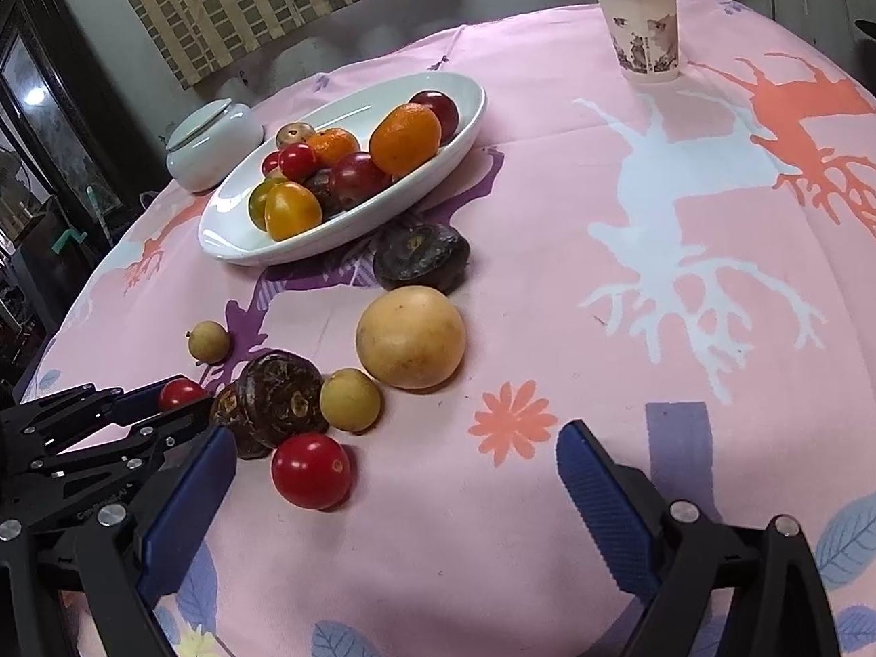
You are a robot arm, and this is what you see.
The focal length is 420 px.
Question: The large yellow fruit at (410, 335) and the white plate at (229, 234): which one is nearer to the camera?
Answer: large yellow fruit

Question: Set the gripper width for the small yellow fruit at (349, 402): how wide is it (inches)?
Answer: 1

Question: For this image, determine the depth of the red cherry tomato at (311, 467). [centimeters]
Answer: 14

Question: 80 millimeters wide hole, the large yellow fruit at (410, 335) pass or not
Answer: Yes

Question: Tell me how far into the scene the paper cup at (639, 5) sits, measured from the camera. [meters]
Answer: 0.20

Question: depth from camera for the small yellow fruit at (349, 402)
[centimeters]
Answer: 16

